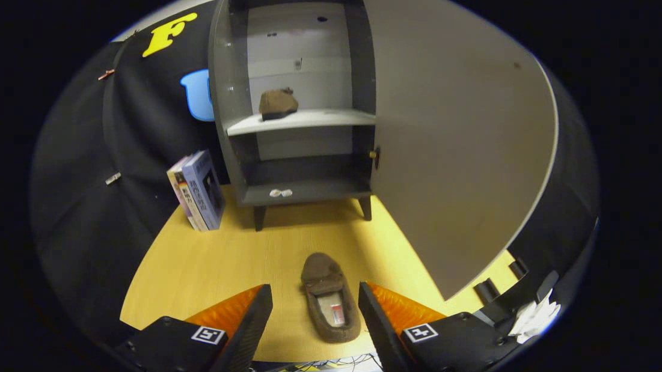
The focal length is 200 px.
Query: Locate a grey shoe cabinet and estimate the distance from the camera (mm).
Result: (294, 101), 463mm
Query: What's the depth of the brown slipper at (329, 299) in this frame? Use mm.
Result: 326
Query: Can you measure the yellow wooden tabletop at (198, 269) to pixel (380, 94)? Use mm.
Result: 642
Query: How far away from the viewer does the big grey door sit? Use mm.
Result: 206
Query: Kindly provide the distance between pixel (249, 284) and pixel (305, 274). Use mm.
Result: 139
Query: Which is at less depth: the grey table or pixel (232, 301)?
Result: not visible
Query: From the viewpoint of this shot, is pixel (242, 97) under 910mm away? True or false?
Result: true
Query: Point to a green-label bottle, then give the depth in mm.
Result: not visible
